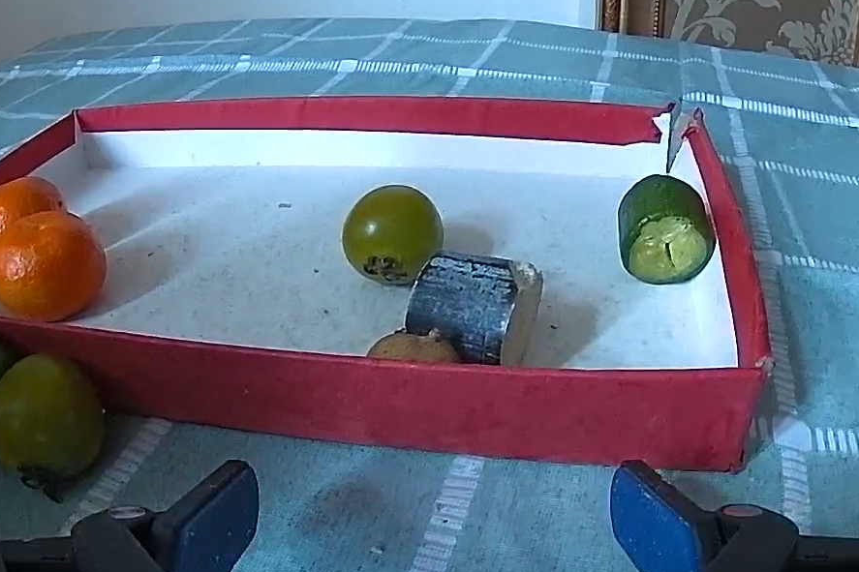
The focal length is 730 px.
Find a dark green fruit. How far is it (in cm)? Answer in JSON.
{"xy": [665, 225], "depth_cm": 23.5}
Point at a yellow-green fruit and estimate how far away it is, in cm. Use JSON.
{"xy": [42, 413], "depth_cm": 16.8}
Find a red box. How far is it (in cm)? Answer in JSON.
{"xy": [671, 417], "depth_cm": 16.7}
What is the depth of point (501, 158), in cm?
32.9
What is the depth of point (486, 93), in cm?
45.2
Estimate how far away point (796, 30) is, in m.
0.782
